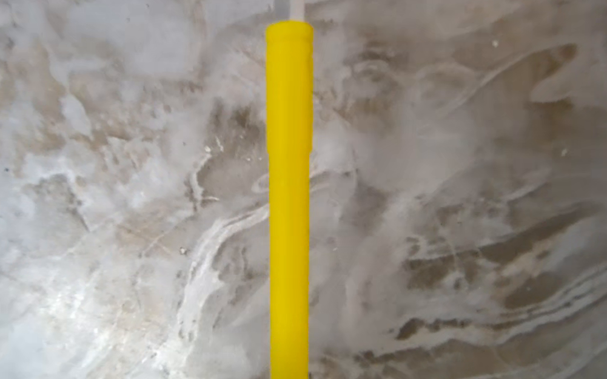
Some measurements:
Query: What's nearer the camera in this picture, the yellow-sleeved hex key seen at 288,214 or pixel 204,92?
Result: The yellow-sleeved hex key seen at 288,214 is in front.
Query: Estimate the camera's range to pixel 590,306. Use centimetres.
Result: The depth is 13.8 centimeters.
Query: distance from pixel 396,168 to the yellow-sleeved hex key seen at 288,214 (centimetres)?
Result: roughly 6.9 centimeters
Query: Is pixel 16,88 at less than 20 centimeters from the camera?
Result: yes
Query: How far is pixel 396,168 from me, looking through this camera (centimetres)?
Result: Close to 13.6 centimeters.
